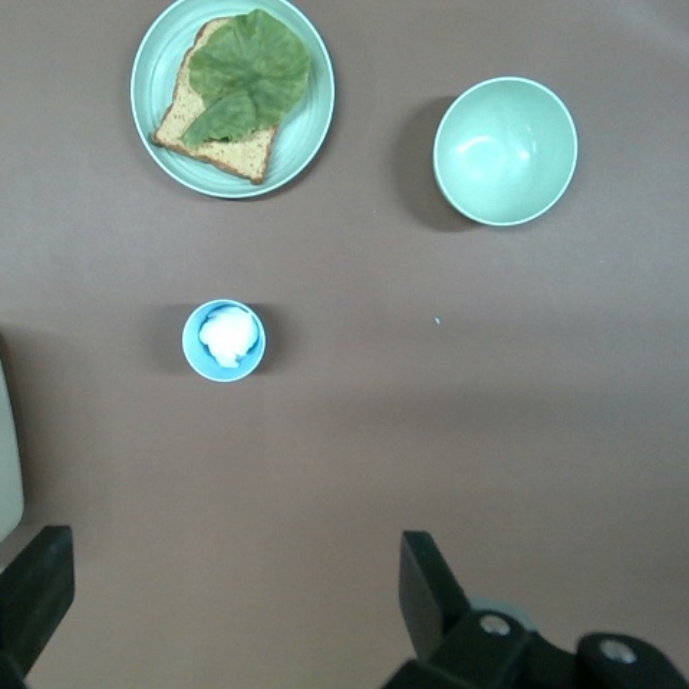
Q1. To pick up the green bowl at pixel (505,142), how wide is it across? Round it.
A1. 13 cm or so.

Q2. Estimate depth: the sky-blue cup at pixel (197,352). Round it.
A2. Roughly 56 cm.

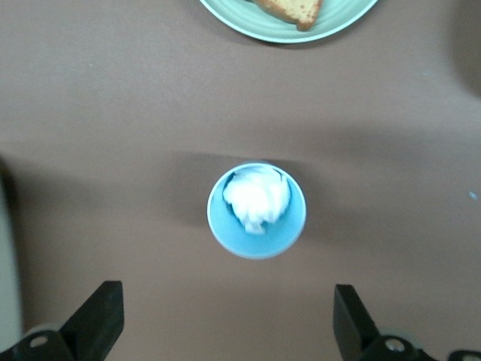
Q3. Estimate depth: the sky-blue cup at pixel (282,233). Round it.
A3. Roughly 30 cm.

